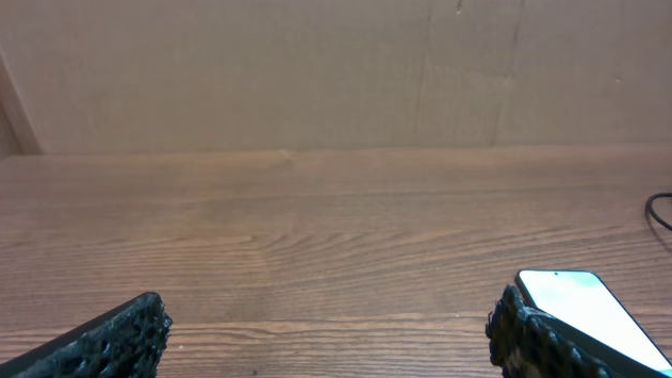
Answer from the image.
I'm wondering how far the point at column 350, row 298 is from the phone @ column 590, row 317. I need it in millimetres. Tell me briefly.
approx 203 millimeters

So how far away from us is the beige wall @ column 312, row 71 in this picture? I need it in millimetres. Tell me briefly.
Close to 567 millimeters.

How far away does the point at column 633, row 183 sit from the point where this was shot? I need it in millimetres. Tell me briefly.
Roughly 502 millimeters from the viewpoint.

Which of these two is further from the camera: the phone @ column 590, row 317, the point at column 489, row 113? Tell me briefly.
That's the point at column 489, row 113.

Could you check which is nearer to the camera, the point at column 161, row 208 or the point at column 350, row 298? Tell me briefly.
The closer one is the point at column 350, row 298.

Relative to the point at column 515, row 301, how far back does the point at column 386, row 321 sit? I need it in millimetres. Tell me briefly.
207 millimeters behind.

